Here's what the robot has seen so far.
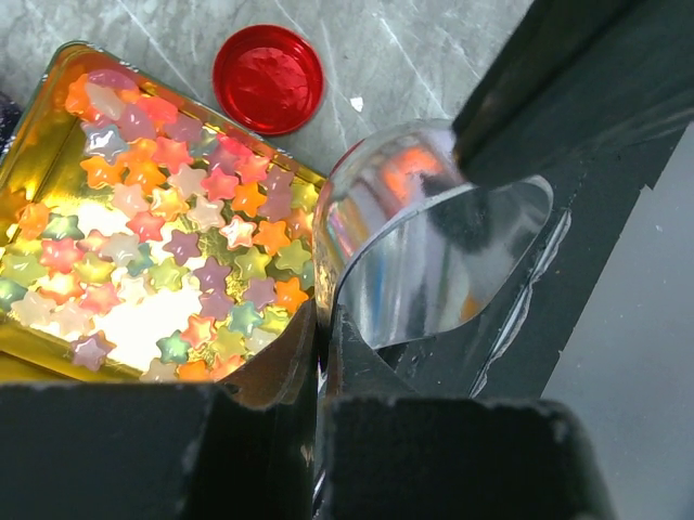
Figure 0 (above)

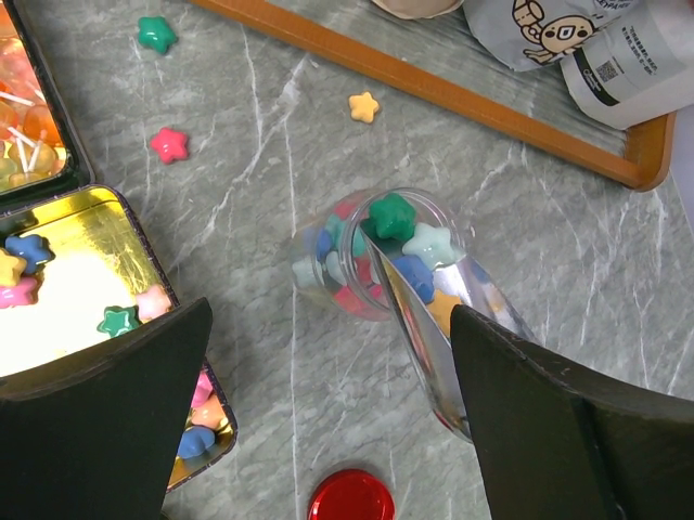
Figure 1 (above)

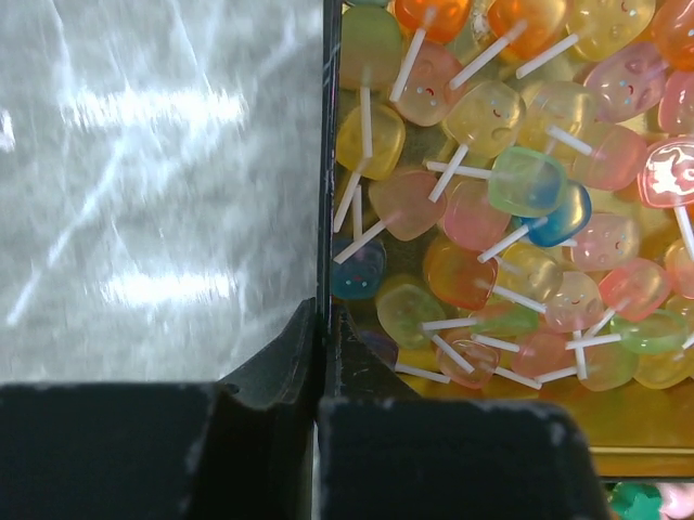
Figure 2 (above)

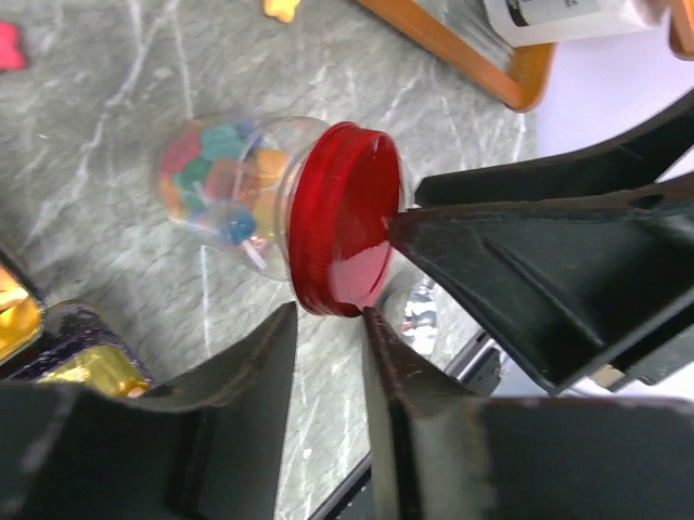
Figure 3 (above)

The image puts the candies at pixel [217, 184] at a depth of 196mm.
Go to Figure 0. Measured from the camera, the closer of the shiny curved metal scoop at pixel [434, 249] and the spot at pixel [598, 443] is the shiny curved metal scoop at pixel [434, 249].
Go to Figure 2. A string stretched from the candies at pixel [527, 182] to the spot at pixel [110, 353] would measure 165mm.
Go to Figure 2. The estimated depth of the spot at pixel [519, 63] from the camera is 132mm.
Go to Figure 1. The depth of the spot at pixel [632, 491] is 59mm.
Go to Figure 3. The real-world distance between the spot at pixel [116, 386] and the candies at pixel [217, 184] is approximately 98mm.
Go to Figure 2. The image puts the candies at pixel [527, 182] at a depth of 143mm.
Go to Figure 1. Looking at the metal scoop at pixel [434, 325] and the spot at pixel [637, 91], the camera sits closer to the metal scoop at pixel [434, 325].
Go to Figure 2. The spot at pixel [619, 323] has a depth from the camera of 161mm.
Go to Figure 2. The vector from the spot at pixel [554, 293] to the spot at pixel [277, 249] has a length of 103mm.
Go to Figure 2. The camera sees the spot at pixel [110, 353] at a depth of 162mm.
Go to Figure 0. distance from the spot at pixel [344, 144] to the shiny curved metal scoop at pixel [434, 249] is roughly 156mm
